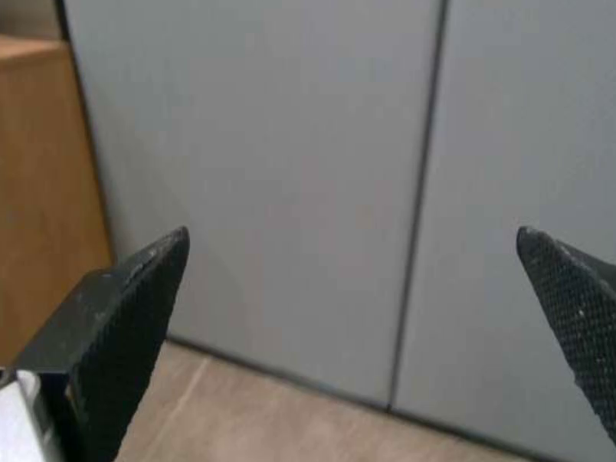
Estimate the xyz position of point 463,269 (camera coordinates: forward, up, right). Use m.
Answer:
(0.531, -0.041, 0.223)

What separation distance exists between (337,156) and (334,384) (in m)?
0.347

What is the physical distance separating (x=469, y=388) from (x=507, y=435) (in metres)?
0.096

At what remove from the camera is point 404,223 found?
536mm

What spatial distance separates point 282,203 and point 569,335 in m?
0.513

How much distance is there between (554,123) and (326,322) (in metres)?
0.408

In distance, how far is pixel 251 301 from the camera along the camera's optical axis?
0.697 meters

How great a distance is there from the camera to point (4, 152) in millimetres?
536

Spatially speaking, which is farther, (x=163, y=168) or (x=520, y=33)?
(x=163, y=168)

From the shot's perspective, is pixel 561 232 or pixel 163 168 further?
pixel 163 168

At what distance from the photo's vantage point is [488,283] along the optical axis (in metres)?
0.526

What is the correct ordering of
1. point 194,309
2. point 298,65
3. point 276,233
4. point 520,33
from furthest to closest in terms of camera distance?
1. point 194,309
2. point 276,233
3. point 298,65
4. point 520,33

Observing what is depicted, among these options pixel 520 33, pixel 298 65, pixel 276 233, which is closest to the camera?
pixel 520 33

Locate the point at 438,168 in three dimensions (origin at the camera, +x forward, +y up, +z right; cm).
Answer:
(49.0, 6.3, 17.2)

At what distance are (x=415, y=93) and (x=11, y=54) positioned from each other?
564 millimetres

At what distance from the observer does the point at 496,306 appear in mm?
534

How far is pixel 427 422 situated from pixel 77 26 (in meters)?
0.773

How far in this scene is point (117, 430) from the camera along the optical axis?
0.086 meters

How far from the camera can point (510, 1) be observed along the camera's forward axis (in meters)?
0.395

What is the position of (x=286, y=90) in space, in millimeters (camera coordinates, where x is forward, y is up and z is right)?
(520, 146, -31)

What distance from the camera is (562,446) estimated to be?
1.921ft

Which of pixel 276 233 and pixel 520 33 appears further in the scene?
pixel 276 233

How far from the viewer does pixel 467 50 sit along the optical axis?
1.399 ft
